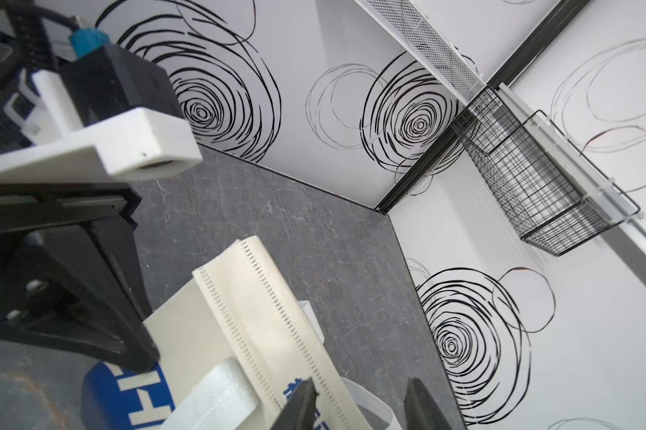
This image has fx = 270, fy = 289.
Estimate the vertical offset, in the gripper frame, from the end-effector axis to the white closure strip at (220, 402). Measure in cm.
It's 2.5 cm down.
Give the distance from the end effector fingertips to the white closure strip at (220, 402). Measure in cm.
Something like 6.8 cm.
